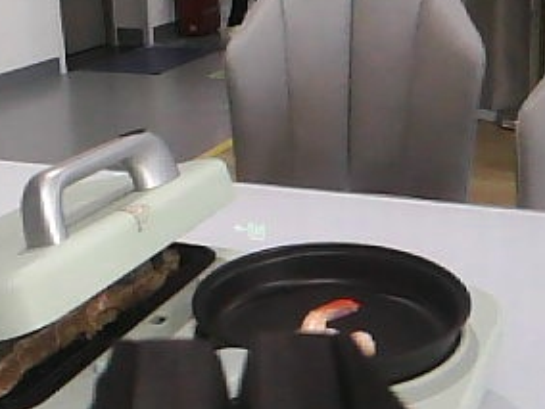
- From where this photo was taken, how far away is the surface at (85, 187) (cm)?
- 68 centimeters
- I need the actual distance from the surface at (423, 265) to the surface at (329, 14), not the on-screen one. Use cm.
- 131 centimeters
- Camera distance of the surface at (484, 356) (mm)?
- 542 millimeters
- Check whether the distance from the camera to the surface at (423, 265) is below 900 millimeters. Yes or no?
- Yes
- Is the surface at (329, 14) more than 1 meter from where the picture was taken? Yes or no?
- Yes
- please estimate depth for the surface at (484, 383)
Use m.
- 0.55 meters
